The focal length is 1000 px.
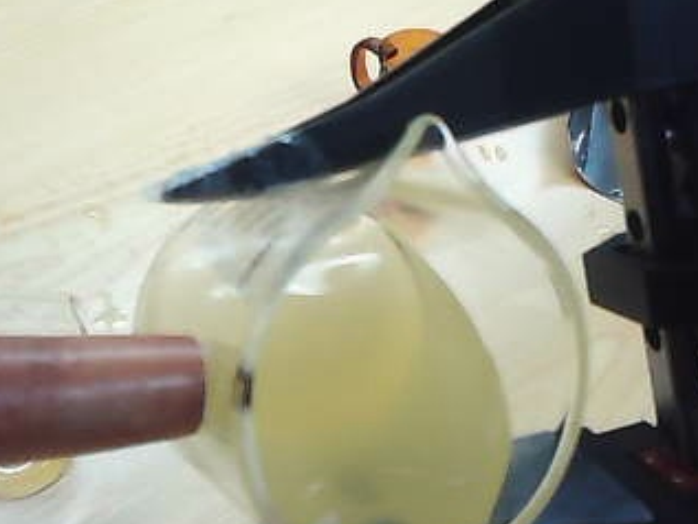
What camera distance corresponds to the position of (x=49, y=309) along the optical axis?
0.47 metres

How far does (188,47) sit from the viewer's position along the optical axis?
60.6cm

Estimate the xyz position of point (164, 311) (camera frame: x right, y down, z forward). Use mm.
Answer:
(-29, 8, 155)

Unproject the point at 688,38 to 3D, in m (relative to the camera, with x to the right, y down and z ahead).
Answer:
(0.051, -0.034, 0.148)

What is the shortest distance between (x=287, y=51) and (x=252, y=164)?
482mm

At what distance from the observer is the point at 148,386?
0.457ft

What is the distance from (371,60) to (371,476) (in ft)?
1.45

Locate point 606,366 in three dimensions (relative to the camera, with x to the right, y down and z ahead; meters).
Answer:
(0.129, 0.052, 0.504)

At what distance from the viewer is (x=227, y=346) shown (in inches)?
5.55

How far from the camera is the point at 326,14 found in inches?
25.81

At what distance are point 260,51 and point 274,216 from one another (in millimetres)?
485

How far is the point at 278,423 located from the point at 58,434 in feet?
0.10

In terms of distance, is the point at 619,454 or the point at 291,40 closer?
the point at 619,454

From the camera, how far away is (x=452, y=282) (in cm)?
15.5

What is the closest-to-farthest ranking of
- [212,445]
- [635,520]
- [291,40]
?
[212,445] → [635,520] → [291,40]

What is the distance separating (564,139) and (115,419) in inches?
20.21

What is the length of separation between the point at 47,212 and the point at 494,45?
15.40 inches

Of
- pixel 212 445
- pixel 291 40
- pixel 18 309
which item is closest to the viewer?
pixel 212 445

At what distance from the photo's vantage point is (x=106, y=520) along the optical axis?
406mm

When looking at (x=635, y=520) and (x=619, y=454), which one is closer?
(x=635, y=520)

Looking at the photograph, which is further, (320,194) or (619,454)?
(619,454)

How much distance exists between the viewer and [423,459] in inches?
6.03

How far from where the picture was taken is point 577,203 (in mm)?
578
